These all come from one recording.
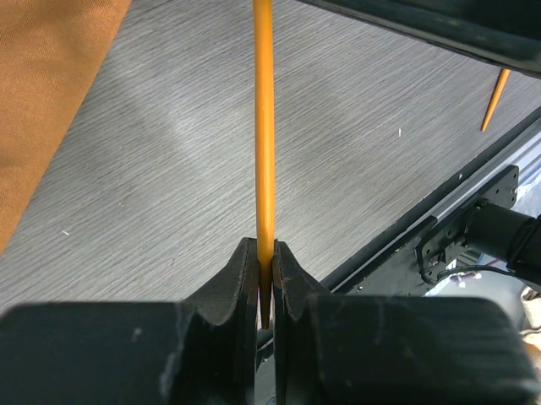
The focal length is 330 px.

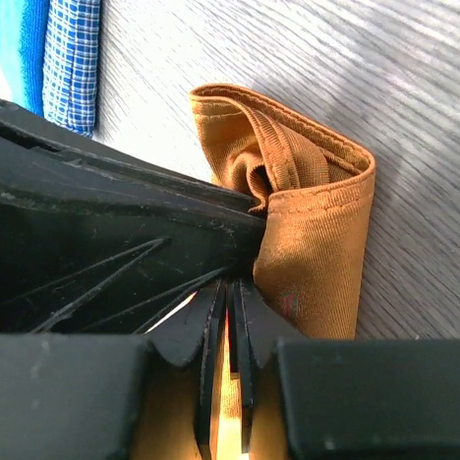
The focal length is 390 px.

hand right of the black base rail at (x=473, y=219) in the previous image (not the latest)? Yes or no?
No
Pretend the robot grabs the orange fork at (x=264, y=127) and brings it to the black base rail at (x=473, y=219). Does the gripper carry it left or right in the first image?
Right
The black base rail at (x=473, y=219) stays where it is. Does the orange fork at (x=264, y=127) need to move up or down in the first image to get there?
Down
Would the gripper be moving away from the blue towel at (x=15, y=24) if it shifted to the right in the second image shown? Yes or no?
Yes
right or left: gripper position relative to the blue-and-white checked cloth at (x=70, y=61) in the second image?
Right
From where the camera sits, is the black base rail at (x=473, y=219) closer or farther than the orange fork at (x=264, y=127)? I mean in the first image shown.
Farther
